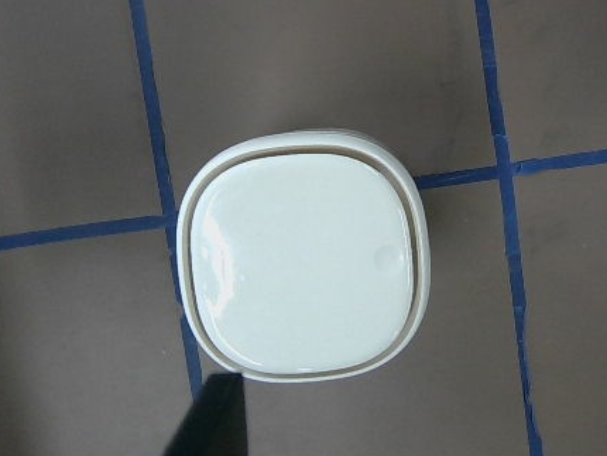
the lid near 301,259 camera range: 33.9 cm
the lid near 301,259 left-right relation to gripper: Left
